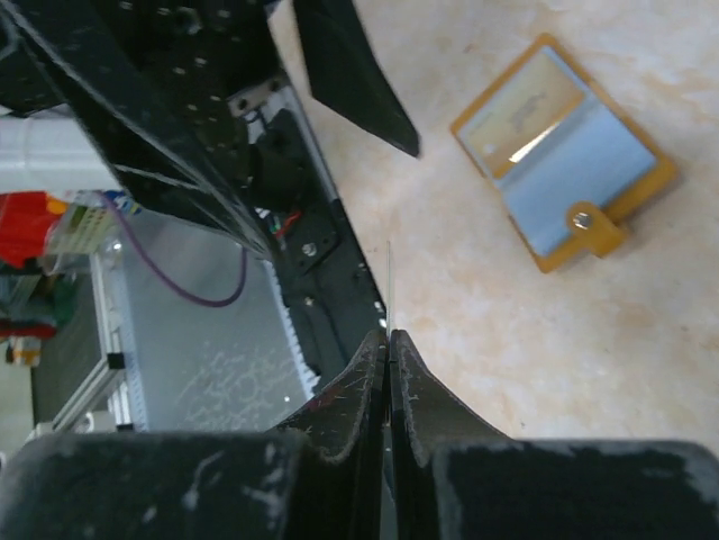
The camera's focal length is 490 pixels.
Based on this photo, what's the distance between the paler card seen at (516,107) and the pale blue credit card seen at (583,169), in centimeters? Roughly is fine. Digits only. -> 8
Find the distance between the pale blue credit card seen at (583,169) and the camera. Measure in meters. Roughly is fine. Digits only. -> 0.31
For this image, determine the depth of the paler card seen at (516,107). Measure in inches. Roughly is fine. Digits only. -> 14
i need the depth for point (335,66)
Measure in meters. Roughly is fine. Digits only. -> 0.22
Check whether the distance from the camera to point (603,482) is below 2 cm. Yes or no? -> no
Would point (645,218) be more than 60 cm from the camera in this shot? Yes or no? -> no
